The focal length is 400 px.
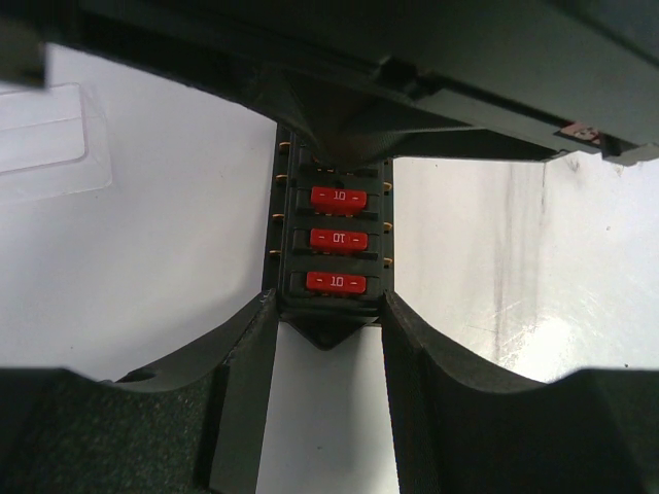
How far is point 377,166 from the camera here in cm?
15.5

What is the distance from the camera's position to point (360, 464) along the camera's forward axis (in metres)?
0.150

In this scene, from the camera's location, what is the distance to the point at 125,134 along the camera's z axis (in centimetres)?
18.1

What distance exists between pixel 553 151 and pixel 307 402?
0.395ft

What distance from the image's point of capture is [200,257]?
0.168 meters

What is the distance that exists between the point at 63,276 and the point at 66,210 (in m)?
0.029

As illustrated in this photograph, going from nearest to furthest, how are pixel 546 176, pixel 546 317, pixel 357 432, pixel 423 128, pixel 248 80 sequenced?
pixel 248 80
pixel 423 128
pixel 357 432
pixel 546 317
pixel 546 176

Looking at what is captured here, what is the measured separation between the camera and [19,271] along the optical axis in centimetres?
15.9

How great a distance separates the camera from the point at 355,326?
0.511 feet

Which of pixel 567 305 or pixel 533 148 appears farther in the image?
pixel 567 305

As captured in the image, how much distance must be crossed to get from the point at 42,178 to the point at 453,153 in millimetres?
161

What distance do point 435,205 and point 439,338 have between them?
0.097 m

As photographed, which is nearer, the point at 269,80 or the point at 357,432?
the point at 269,80

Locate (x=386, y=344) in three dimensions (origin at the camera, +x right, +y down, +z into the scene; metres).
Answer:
(0.019, 0.033, 0.138)

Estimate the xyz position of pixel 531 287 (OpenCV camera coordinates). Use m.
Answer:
(0.089, 0.017, 0.177)

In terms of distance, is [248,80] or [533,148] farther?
[533,148]

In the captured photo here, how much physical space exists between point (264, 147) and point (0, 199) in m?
0.111

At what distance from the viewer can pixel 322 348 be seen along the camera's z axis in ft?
0.511

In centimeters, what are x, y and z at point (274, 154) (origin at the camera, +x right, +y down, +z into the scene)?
(-2.4, -4.1, 17.5)

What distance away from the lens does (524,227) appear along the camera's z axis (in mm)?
185

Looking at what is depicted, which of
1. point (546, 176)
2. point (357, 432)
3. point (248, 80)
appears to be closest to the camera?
point (248, 80)

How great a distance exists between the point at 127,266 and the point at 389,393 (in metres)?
0.115

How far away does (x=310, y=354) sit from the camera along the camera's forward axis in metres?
0.160
